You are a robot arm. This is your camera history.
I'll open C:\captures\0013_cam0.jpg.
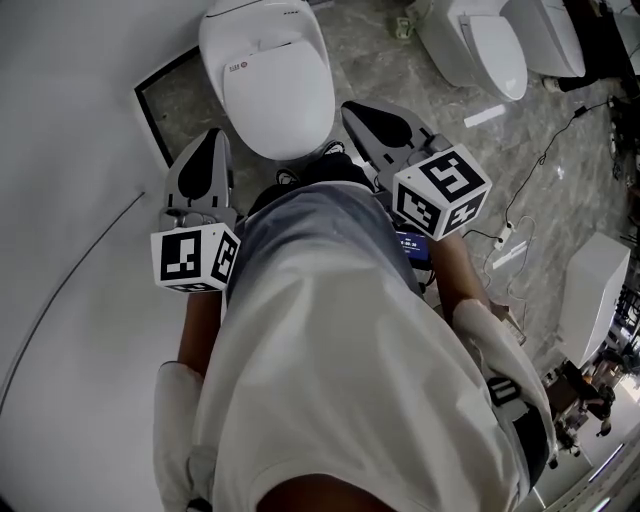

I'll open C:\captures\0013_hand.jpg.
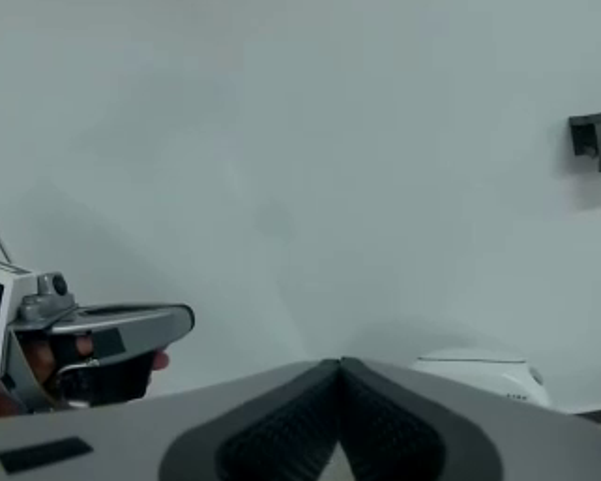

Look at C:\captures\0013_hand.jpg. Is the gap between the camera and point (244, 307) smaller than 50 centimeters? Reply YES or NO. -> NO
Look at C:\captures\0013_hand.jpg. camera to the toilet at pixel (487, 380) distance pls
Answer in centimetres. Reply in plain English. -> The camera's distance to the toilet at pixel (487, 380) comes out to 51.4 centimeters.
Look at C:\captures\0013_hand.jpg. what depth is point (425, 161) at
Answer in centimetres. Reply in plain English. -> The camera is separated from point (425, 161) by 68.5 centimeters.
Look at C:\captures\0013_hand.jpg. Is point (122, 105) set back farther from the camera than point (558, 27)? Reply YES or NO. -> YES
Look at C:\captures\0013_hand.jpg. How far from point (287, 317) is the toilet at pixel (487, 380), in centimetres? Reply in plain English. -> As the crow flies, the toilet at pixel (487, 380) to point (287, 317) is 75.5 centimeters.
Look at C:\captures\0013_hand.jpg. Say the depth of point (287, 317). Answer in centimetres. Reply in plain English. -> The camera sees point (287, 317) at a depth of 111.5 centimeters.
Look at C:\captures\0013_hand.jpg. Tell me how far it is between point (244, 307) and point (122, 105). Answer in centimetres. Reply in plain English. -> Between point (244, 307) and point (122, 105), the distance is 71.9 centimeters.
